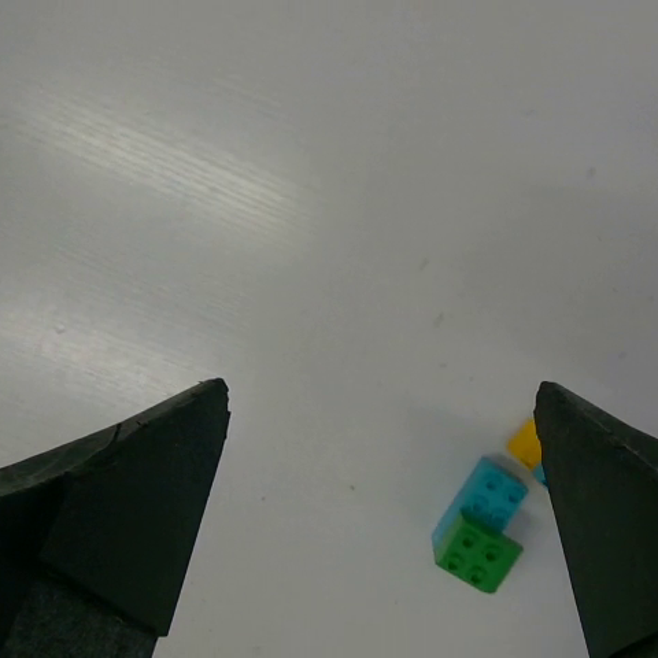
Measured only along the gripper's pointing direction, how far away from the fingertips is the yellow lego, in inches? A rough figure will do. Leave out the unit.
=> 3
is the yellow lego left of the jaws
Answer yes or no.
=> no
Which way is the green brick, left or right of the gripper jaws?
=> right
